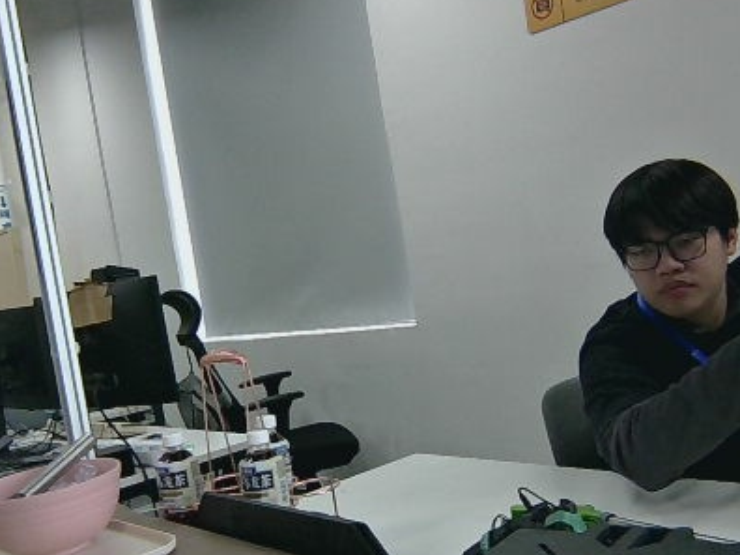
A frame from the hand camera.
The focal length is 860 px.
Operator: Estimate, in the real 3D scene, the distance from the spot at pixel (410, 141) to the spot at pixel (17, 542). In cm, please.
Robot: 247 centimeters
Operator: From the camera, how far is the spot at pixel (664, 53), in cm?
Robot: 253 centimeters
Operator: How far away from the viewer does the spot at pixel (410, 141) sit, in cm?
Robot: 333 centimeters
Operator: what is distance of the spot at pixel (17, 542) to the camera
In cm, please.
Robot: 109 centimeters
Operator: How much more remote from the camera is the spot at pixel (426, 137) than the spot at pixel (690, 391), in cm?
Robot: 212 centimeters
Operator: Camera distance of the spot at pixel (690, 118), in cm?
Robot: 249 centimeters
